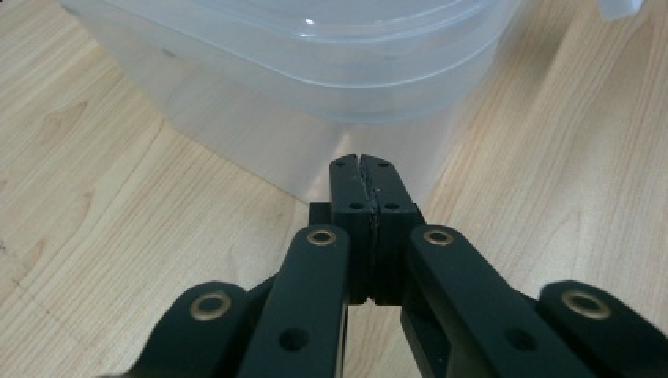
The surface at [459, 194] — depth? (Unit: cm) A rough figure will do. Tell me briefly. The surface at [459, 194] sits 17 centimetres from the camera.
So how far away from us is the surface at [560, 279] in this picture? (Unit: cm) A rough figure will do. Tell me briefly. Seen from the camera, the surface at [560, 279] lies at a depth of 15 centimetres.
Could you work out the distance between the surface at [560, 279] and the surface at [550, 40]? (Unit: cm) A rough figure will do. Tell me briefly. The distance from the surface at [560, 279] to the surface at [550, 40] is 15 centimetres.
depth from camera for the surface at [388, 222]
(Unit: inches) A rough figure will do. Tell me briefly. The z-distance from the camera to the surface at [388, 222] is 3 inches.
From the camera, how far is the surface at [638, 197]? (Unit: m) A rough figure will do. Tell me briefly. The surface at [638, 197] sits 0.16 metres from the camera.
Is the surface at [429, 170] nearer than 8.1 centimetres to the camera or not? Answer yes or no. No.
